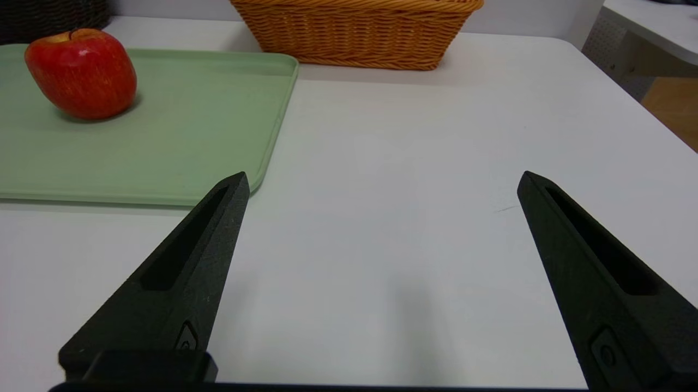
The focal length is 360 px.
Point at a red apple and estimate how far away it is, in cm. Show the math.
Position in the image: (78, 61)
Opposite edges: (71, 32), (93, 119)
Size in pixels = √((93 - 71)² + (119 - 32)²) = 90 px
Actual size ≈ 7.5 cm
Distance = focal length · actual size / size in pixels = 360 · 7.5 / 90 = 30.0 cm
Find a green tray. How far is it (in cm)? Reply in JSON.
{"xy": [149, 157], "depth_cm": 29.8}
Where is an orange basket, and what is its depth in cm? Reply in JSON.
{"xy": [393, 34], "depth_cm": 40.6}
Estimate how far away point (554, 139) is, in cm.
34.3
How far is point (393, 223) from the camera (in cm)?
25.5
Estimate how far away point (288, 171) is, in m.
0.294
